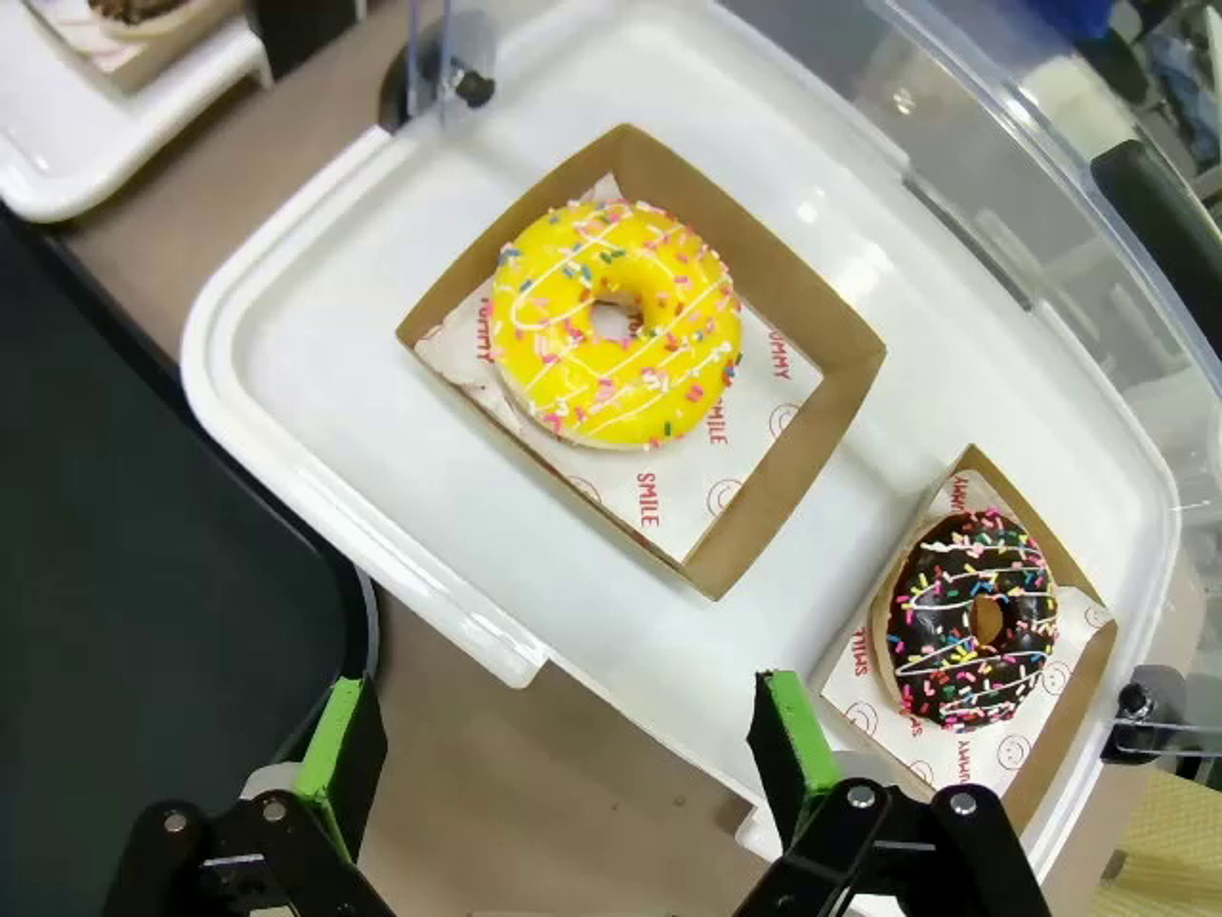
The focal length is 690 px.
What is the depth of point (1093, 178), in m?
0.098
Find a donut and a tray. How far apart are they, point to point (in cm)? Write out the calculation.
Donut: pixel (634, 390), depth ≈ 23.0 cm
Tray: pixel (298, 373), depth ≈ 23.5 cm
Gap in the image plane ≈ 12.3 cm
Depth gap = 23.5 - 23.0 = 0.5 cm
Total distance = √(gap in the image plane² + depth gap²) = √(12.3² + 0.5²) = 12.3 cm
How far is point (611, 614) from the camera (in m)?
0.251
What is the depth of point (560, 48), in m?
0.278
